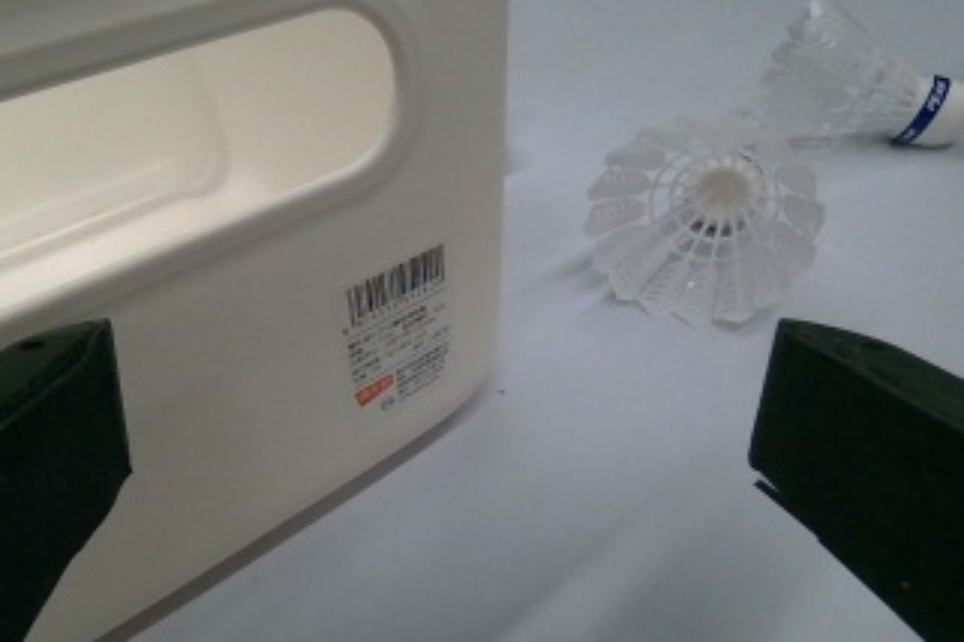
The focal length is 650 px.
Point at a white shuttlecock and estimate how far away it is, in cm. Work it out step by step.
Location: (704, 220)
Endpoints: (705, 121), (705, 322)
Span in pixels = 322 - 121 = 201 px
Actual span ~ 6.1 cm
Depth = focal length * actual span / span in pixels = 650 * 6.1 / 201 = 19.7 cm
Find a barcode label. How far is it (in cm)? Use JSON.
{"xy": [412, 274], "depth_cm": 13.8}
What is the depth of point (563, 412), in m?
0.181
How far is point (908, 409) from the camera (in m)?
0.066
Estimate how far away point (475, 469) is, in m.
0.169
